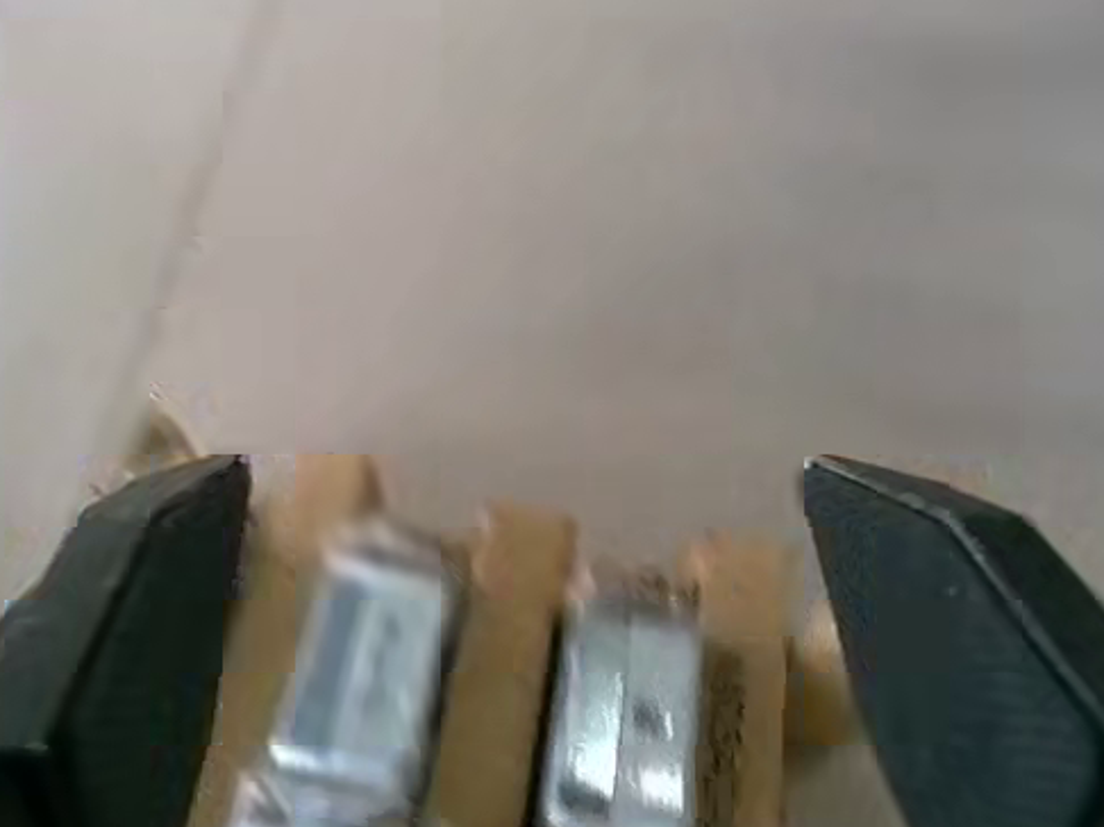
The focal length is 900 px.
How wide does the cameras near (362, 646) measure, in inches? Just the number.
1.0

Quick question, how long is the cameras near (362, 646), in inches? Just the number.
1.8

How distant is the tray strip near (484, 782) from the cameras near (362, 646), in inches? Just the number.
1.2

